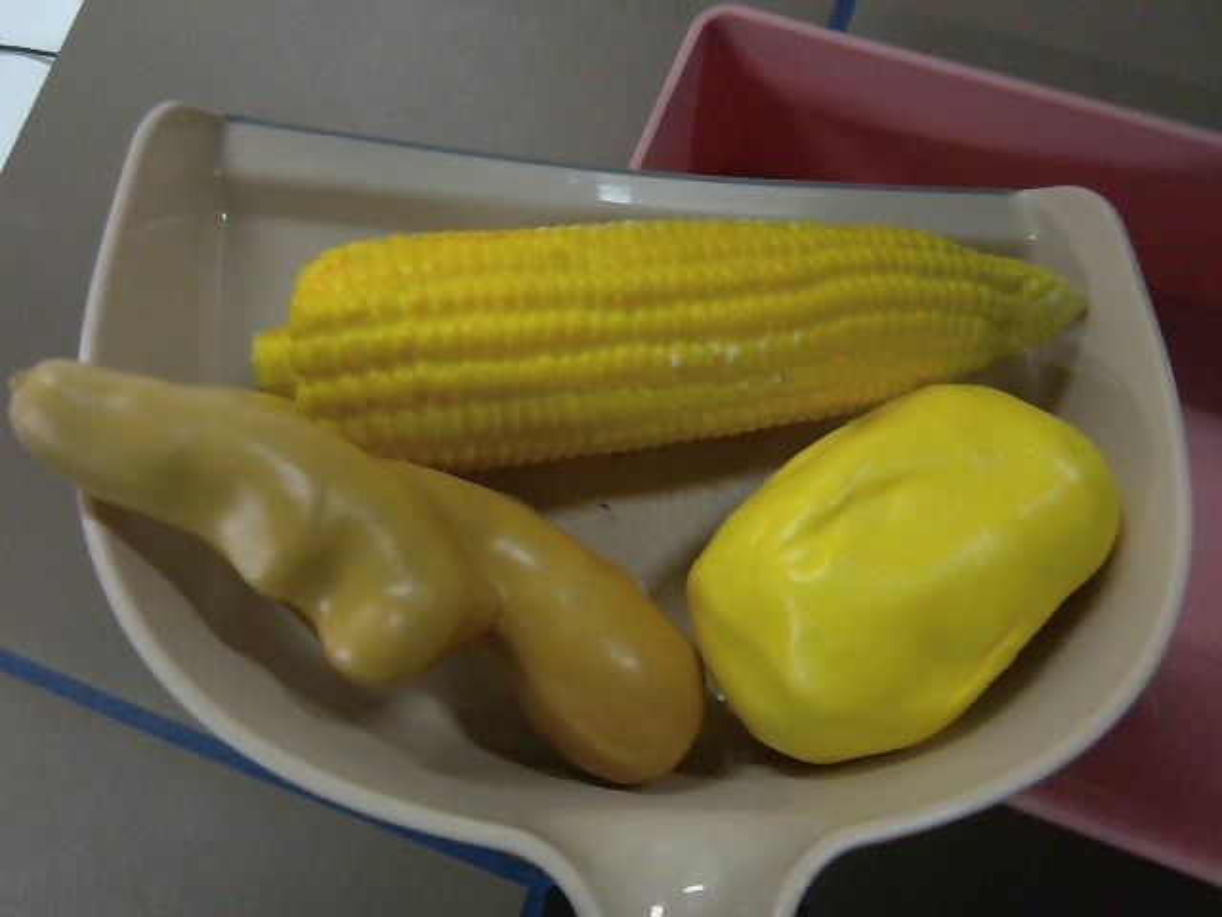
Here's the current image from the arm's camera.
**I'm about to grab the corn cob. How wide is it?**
4.5 cm

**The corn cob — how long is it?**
18.2 cm

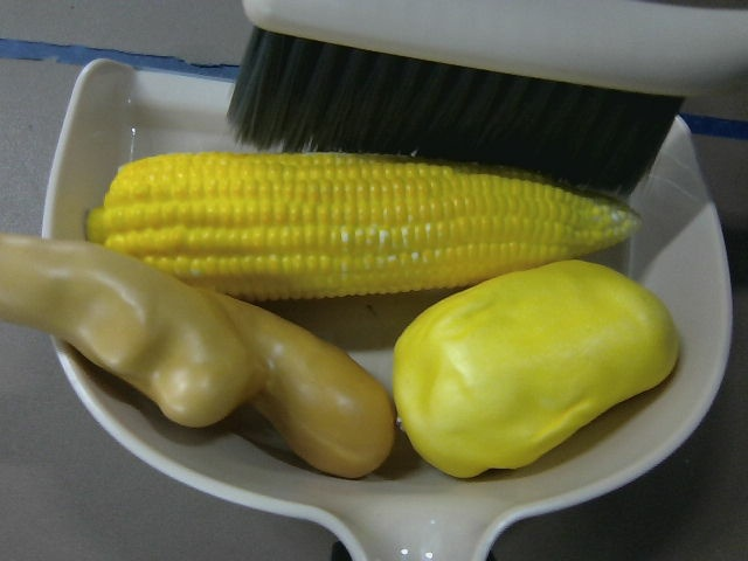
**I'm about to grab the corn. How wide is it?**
4.5 cm

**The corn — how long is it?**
18.6 cm

